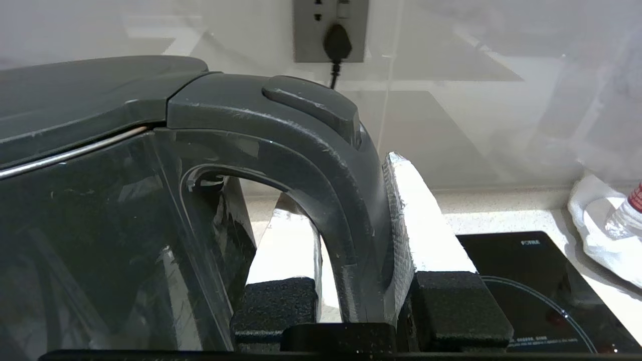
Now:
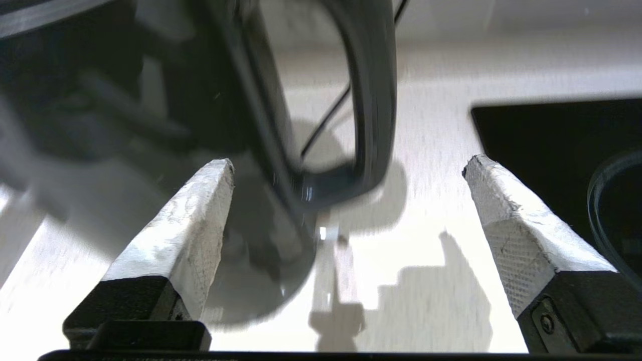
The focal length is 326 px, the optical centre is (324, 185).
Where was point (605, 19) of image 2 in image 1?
[455, 195]
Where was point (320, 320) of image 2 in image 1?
out of view
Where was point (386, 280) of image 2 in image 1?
out of view
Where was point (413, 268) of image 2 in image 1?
out of view
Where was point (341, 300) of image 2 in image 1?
out of view
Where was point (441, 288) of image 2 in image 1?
out of view
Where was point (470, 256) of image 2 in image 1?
out of view
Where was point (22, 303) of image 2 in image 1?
out of view
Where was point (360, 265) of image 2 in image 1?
out of view
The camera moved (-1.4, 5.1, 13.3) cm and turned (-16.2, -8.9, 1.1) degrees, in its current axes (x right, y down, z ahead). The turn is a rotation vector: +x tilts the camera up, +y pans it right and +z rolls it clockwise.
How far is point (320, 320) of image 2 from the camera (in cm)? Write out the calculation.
Same point in image 1: out of view, so can't triangulate
Depth by eye: about 25.7 cm
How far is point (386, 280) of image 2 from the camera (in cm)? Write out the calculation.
Same point in image 1: out of view, so can't triangulate
Depth by eye: about 27.1 cm
